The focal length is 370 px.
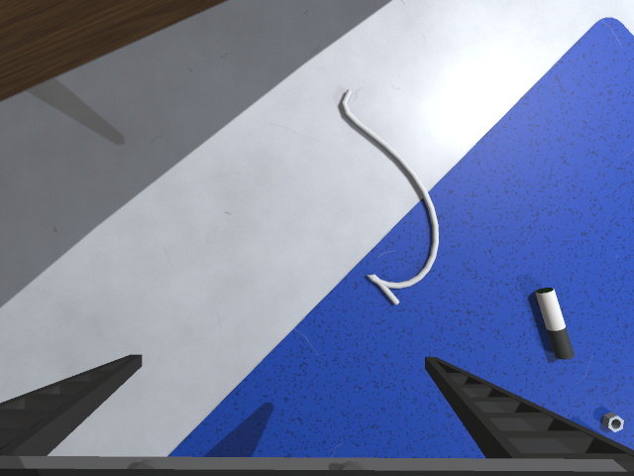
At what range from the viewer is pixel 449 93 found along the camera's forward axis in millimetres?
233

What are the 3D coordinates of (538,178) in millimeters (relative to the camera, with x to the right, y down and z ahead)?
(140, -37, 237)

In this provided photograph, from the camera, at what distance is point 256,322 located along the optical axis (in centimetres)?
23.3

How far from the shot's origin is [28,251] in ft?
0.74

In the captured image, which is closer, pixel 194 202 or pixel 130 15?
pixel 194 202

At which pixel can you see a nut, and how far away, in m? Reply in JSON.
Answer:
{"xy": [616, 422], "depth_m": 0.243}

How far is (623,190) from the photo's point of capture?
0.785 ft

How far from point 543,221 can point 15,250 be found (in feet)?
1.07

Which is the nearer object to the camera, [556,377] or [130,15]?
[556,377]

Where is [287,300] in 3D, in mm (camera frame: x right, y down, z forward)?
(-18, 39, 233)

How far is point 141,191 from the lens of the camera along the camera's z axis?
0.23m

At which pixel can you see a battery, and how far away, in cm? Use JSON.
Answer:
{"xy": [555, 323], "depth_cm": 23.0}

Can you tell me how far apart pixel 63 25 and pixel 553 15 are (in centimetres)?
40.9

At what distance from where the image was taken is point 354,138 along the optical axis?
231 mm

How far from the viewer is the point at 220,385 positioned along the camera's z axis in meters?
0.23

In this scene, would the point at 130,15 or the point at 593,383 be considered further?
the point at 130,15

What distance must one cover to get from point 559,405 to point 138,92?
329mm

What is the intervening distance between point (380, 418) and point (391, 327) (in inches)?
2.31

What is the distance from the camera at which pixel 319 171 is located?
9.11 inches
